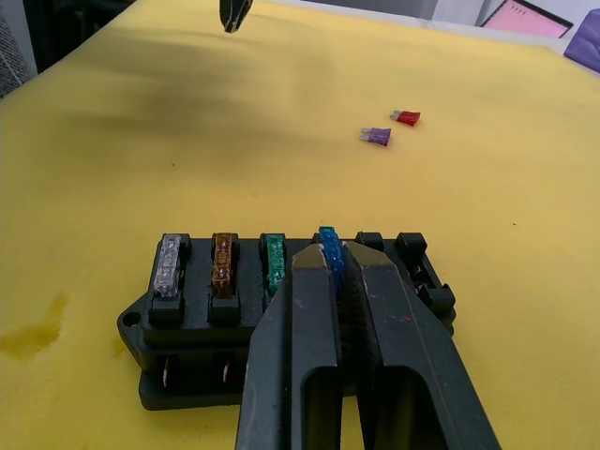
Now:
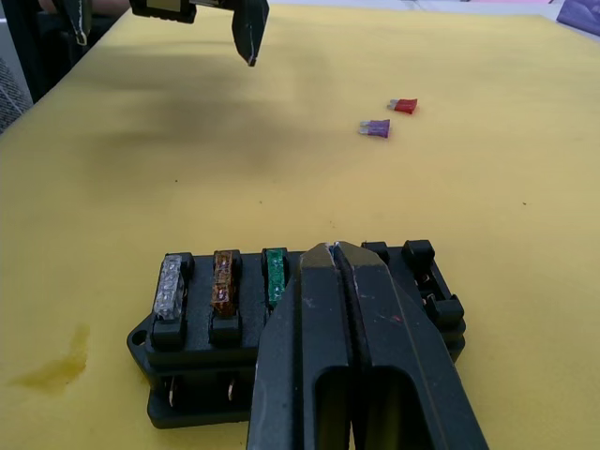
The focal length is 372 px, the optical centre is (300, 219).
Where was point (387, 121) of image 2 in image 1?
[388, 130]
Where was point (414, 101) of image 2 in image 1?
[417, 114]
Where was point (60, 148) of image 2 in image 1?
[59, 120]
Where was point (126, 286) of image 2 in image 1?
[109, 261]
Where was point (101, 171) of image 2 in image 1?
[98, 146]
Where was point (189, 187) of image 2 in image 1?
[185, 172]
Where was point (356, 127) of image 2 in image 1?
[357, 133]
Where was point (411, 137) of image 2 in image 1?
[410, 148]
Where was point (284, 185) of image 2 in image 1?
[280, 180]
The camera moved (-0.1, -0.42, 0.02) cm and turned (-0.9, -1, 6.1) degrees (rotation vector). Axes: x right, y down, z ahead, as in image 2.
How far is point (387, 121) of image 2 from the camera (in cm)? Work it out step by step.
Same point in image 1: (388, 130)
Lens distortion: small
Without the rotation = (388, 130) rotated by (0.9, 1, -6.1) degrees = (385, 114)
Parallax in y = 114 − 121 = -7 px, too small to triangulate
Depth ≈ 23.1 cm
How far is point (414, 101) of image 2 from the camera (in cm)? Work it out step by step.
Same point in image 1: (417, 114)
Lens distortion: small
Without the rotation = (417, 114) rotated by (0.9, 1, -6.1) degrees = (412, 95)
Parallax in y = 95 − 101 = -6 px, too small to triangulate
Depth ≈ 25.2 cm
